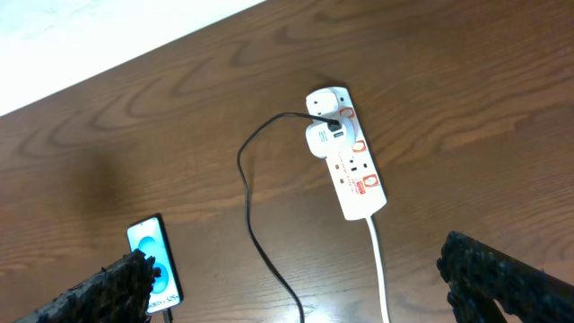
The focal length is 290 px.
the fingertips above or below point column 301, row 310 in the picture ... Above.
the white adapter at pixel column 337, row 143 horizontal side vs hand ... Right.
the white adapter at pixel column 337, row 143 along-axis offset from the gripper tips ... 31.4 centimetres.
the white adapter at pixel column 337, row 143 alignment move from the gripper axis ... Right 7.3 centimetres, down 7.8 centimetres.
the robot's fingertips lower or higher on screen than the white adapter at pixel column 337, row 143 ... Lower.
